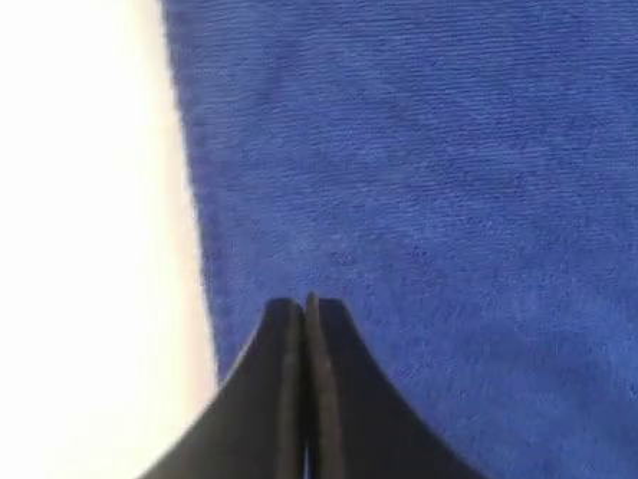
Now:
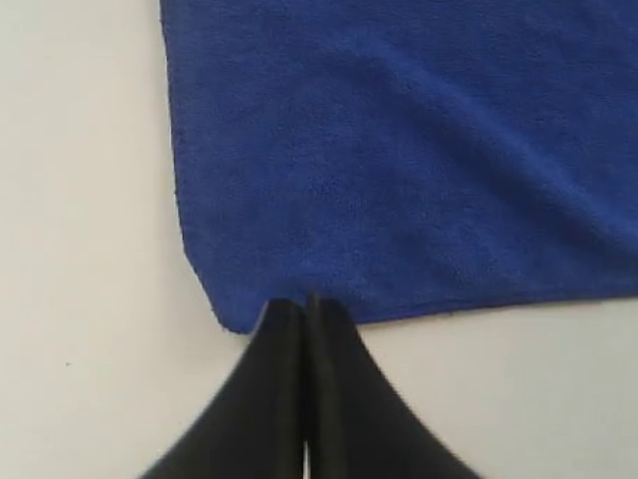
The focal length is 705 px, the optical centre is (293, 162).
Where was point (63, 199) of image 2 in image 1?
out of view
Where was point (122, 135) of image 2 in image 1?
[127, 454]
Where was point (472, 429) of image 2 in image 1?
out of view
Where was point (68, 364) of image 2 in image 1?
out of view
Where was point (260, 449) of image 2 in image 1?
on the gripper
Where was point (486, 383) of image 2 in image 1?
out of view
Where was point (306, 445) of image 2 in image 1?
on the gripper
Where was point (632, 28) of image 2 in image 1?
out of view
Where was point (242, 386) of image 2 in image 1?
on the gripper
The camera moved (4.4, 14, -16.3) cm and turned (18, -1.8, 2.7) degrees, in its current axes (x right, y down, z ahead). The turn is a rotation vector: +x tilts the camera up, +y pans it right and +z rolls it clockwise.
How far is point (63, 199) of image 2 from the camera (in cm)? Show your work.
Match in image 1: out of view, so can't triangulate
Estimated depth ≈ 30.2 cm
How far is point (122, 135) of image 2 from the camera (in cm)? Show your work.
Match in image 1: (127, 454)
Lens distortion: small
Without the rotation = (127, 454) rotated by (-18, 1.8, -2.7) degrees = (140, 770)
Parallax in y = 770 - 135 = 635 px
Pixels from centre = 770 - 162 = 608 px
Depth = (focal length · move down - pixels from centre · move ahead) / parallax = (705 · 14 - 608 · (-16.3)) / 635 = (9870 - (-9910.4)) / 635 = 19780.4 / 635 = 31.2 cm
